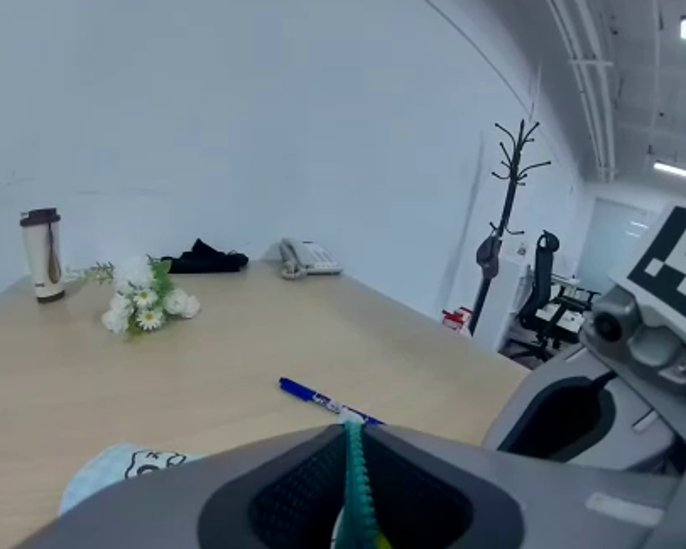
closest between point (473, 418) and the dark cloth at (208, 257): point (473, 418)
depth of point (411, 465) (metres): 0.062
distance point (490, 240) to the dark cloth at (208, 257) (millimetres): 1501
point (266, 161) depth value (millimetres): 816
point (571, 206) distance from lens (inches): 117.1
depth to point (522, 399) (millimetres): 121
